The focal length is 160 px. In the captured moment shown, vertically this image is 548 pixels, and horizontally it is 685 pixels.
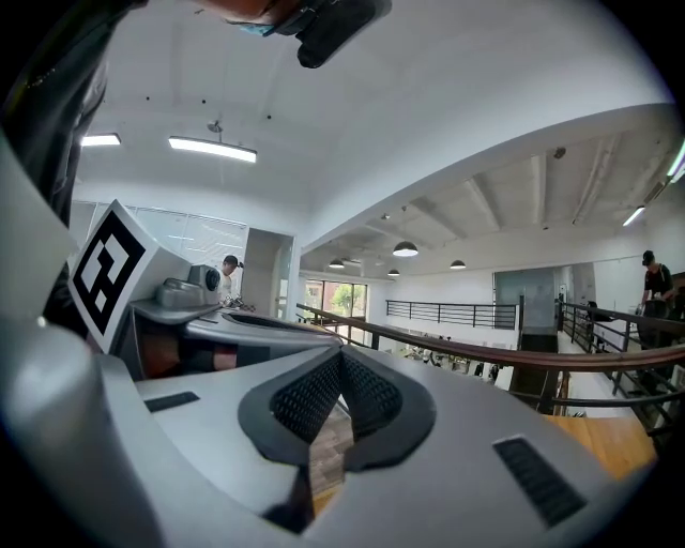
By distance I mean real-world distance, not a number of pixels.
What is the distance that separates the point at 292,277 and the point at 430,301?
202.16 inches

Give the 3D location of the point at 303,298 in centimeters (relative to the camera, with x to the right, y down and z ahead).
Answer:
(-148.3, 101.4, 582.9)

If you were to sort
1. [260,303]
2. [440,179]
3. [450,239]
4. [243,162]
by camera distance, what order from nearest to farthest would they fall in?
[440,179] < [243,162] < [260,303] < [450,239]

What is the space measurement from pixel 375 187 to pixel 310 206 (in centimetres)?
173.7

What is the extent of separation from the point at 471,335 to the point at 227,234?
6781mm

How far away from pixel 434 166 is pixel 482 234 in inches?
201.25

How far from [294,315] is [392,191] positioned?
2.372 metres

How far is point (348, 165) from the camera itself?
1.838 m

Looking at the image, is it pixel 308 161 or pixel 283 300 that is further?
pixel 283 300

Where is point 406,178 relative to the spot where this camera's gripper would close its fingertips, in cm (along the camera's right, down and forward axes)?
(46.6, -73.3, 94.5)

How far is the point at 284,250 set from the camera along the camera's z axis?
291.6 centimetres

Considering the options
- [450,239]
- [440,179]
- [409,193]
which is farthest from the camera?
[450,239]

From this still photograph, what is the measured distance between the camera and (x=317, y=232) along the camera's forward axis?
7.678 ft

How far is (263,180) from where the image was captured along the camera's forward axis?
2.486 m

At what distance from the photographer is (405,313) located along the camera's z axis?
6.303 meters

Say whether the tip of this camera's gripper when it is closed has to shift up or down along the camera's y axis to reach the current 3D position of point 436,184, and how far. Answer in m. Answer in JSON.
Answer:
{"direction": "up", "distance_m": 0.652}

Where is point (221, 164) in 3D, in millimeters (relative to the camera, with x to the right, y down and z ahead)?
(-2026, -1761, 2006)

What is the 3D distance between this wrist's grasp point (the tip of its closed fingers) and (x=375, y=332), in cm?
121.0

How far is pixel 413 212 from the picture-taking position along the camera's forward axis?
370.1 centimetres

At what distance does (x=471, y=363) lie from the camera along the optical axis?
4.595 metres

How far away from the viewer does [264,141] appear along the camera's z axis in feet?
6.172

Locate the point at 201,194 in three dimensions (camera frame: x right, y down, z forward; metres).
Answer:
(-2.259, -1.219, 1.944)

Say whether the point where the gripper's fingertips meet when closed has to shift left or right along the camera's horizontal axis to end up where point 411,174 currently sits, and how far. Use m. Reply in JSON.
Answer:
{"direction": "right", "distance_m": 0.494}

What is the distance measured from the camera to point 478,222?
3.610 meters

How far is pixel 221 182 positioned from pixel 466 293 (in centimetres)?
694.7

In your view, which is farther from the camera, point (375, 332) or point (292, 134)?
point (292, 134)
